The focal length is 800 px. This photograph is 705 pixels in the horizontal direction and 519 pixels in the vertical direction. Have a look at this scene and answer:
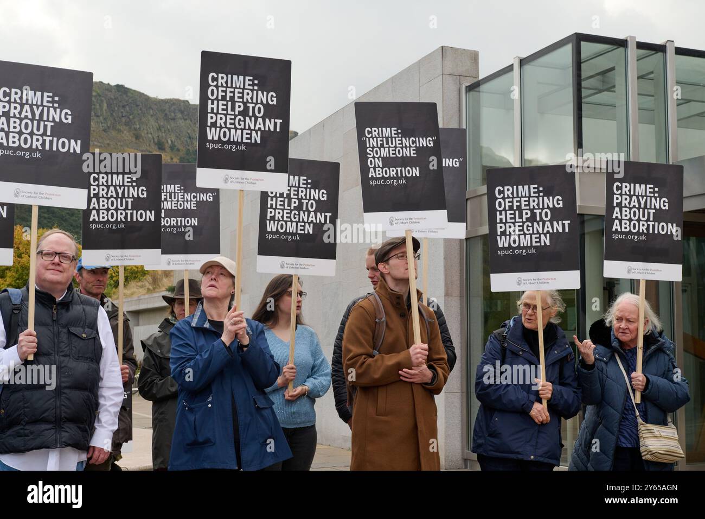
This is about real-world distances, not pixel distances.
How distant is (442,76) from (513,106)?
1391 mm

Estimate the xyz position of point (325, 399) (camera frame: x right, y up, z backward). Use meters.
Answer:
(-0.49, -2.52, -14.40)

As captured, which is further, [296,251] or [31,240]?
[296,251]

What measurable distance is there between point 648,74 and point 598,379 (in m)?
5.82

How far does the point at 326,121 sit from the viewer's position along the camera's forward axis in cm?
1490

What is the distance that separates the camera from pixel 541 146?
1034cm

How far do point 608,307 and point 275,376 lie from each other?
19.6ft

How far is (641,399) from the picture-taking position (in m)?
5.68

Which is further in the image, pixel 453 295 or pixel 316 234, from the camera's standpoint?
pixel 453 295

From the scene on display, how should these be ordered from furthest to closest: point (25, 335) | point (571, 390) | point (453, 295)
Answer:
point (453, 295)
point (571, 390)
point (25, 335)

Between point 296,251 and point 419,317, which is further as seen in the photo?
point 296,251

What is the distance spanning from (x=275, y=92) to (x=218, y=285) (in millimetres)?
1389

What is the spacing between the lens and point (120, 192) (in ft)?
20.5

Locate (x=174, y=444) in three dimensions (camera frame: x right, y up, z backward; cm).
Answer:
(-108, -112, -483)

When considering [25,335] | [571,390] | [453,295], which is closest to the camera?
[25,335]

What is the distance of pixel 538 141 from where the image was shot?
409 inches

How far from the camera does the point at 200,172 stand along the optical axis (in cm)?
517

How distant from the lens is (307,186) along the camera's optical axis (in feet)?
21.2

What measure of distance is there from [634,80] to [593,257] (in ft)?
7.41

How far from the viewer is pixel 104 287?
6.71m

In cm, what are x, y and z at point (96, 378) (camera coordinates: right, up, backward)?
(-148, -68, -462)

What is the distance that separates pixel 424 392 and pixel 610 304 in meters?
5.48

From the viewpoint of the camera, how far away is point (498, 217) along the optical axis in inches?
233
